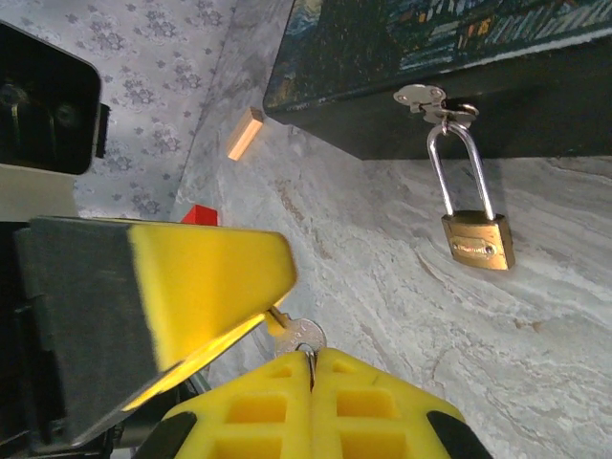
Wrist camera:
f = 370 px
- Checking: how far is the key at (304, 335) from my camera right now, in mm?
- The camera is 98 millimetres from the key at (304, 335).
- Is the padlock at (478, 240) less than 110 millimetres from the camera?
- No
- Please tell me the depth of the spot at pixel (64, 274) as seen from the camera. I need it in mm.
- That's 91 millimetres.
